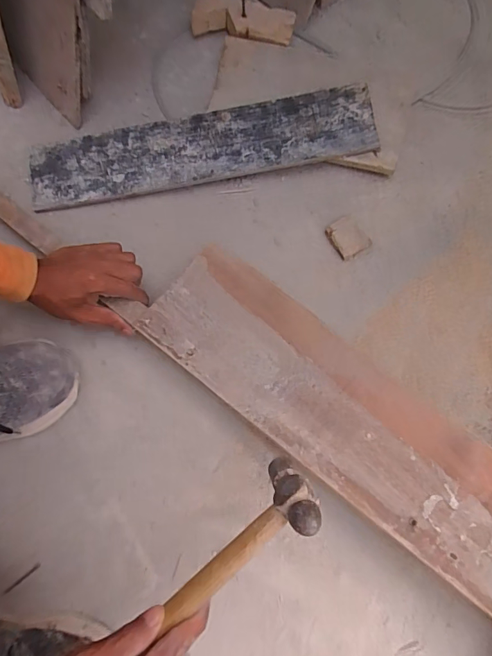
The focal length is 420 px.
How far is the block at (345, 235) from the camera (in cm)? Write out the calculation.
Opposite edges: (334, 221), (358, 254)
Physical size ≈ 5.6 cm
Apparent size = √((358 − 334)² + (254 − 221)²) = 41 px
Distance = focal length × physical size ÷ apparent size = 420 × 5.6 ÷ 41 = 57.4 cm
